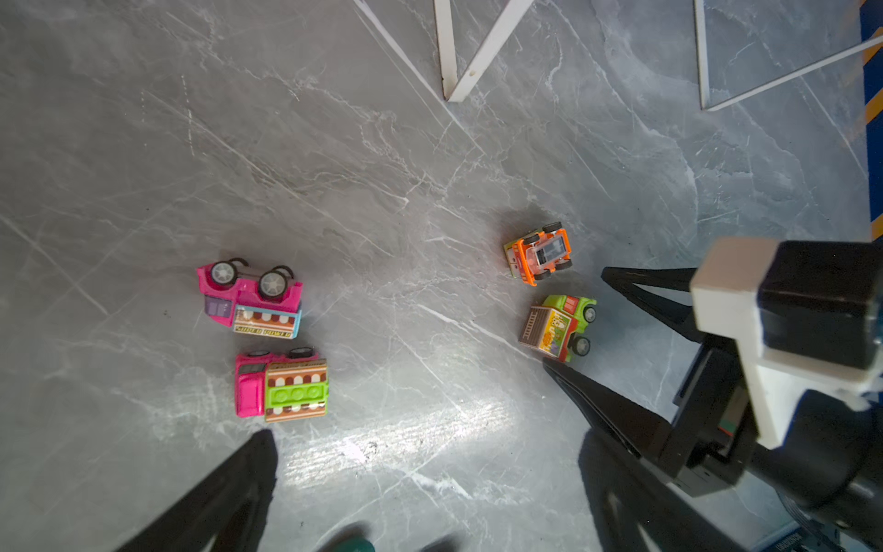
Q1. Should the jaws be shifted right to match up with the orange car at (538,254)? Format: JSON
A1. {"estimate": true}

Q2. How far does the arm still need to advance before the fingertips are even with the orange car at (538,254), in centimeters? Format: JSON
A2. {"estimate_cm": 12.8}

